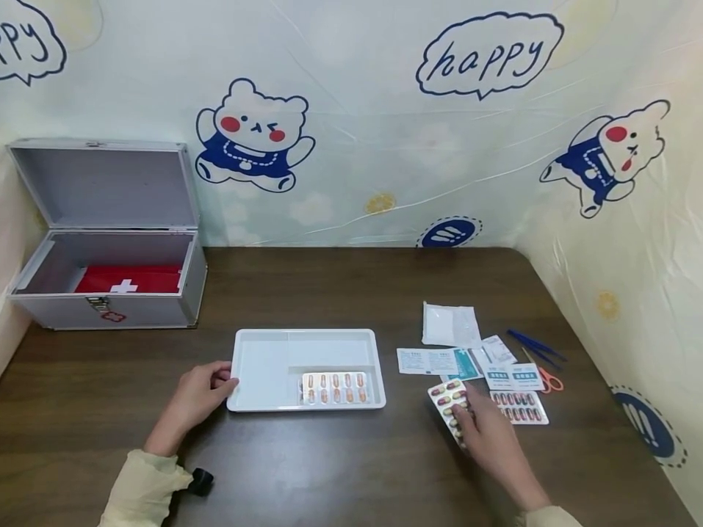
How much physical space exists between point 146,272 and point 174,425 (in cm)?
37.5

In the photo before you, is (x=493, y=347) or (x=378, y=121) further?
(x=493, y=347)

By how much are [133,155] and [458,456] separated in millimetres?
724

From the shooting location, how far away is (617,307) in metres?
0.581

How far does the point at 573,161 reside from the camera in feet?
2.219

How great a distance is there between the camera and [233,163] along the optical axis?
0.573 meters

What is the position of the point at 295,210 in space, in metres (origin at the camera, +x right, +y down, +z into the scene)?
(-0.111, -0.117, 0.669)

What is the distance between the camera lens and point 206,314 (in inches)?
24.55

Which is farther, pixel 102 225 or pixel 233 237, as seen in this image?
pixel 233 237

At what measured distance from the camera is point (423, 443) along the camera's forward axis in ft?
1.735

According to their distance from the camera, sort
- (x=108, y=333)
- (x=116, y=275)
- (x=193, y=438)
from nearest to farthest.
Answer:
(x=193, y=438), (x=108, y=333), (x=116, y=275)

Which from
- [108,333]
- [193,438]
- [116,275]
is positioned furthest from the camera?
[116,275]

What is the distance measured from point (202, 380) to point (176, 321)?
16.0 centimetres

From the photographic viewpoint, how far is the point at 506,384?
2.013 feet

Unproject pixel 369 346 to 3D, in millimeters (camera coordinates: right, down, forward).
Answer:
(30, 160, 602)

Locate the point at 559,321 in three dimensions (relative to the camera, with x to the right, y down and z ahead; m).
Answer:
(0.407, 0.128, 0.725)

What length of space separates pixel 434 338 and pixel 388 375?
0.391ft

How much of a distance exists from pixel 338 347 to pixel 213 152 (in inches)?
16.56

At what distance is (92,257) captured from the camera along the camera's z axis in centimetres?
63.9

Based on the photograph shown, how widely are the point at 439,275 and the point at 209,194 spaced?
512 mm

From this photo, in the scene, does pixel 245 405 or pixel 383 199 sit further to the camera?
pixel 383 199

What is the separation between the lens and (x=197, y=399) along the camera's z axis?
1.416ft

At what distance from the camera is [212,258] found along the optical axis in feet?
2.451
